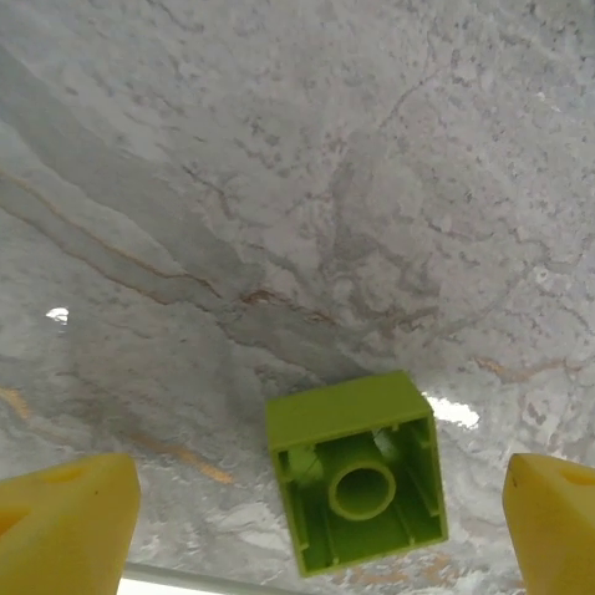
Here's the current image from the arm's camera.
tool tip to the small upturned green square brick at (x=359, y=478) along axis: 0.8 centimetres
